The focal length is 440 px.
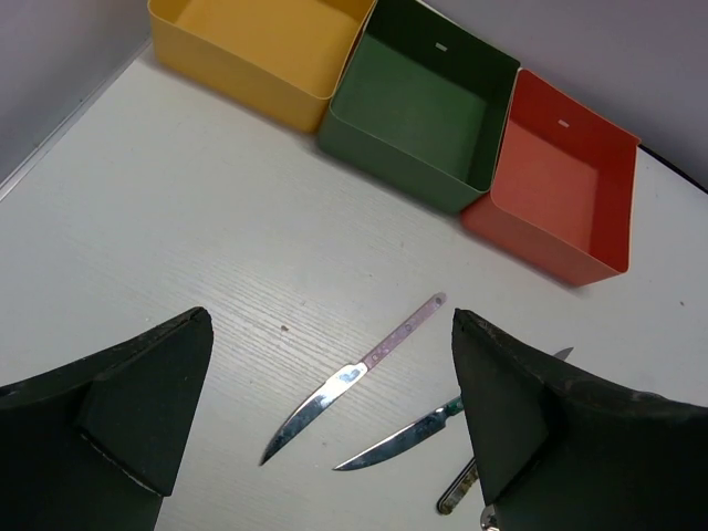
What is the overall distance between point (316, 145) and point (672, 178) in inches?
21.87

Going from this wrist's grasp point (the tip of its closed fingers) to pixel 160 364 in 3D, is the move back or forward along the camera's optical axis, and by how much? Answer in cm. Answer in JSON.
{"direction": "back", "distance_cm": 4.0}

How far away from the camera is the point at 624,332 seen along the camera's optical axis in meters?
0.517

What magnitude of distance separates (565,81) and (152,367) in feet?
2.291

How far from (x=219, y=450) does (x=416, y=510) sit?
0.177 m

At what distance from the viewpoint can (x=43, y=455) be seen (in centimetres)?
6.8

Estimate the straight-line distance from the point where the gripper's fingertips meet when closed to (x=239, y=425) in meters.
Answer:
0.243

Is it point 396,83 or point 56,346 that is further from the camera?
point 396,83

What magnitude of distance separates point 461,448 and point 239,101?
15.99 inches

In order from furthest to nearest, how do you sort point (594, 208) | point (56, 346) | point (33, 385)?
point (594, 208), point (56, 346), point (33, 385)

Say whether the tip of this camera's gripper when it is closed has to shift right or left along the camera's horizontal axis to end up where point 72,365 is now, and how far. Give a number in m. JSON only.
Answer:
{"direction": "left", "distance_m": 0.054}

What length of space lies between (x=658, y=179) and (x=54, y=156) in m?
0.764

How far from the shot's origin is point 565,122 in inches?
21.66

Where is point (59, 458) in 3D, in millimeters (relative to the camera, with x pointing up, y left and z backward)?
(-32, 48, -72)

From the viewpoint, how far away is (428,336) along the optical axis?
1.411 ft

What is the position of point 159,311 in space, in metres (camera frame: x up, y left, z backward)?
(-0.035, 0.154, -0.359)

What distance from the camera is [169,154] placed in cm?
40.5

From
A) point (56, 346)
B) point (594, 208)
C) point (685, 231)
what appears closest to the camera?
point (56, 346)

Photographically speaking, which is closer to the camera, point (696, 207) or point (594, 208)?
point (594, 208)

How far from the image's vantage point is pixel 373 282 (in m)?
0.430

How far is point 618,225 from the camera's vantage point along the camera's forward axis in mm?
510

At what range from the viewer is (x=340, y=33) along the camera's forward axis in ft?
1.703

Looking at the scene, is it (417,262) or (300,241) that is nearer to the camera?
(300,241)

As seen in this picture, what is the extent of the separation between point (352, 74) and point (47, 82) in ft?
1.003

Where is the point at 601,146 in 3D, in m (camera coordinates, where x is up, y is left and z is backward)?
(0.161, -0.334, -0.563)

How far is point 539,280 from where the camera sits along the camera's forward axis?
0.499 m

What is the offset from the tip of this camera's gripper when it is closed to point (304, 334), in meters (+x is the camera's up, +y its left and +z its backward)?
(-0.042, 0.031, -0.242)
